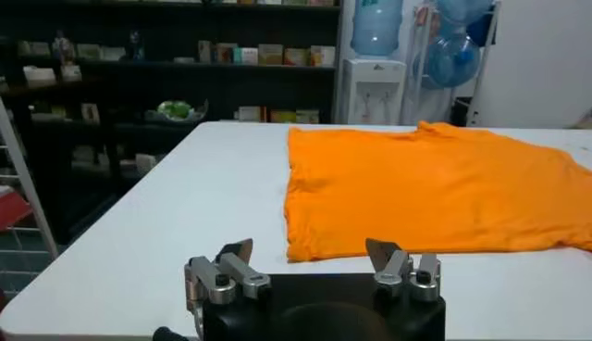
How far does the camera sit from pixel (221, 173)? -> 49.4 cm.
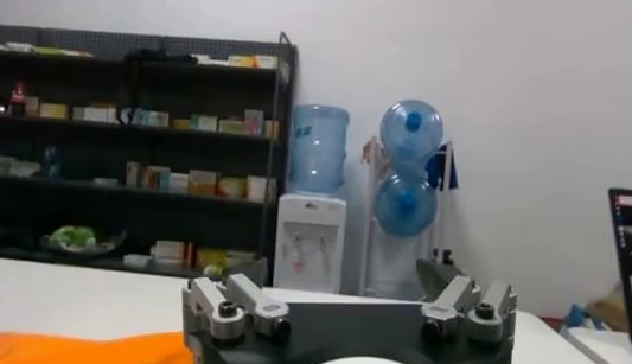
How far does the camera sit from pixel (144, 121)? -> 194.6 cm.
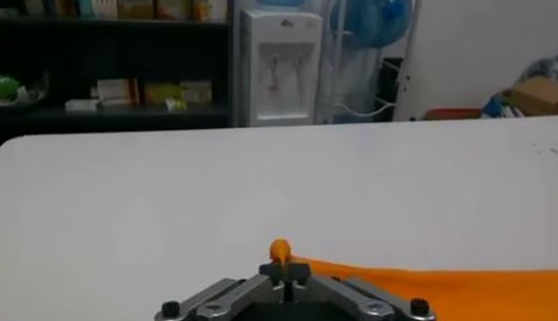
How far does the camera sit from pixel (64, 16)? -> 150.4 cm.
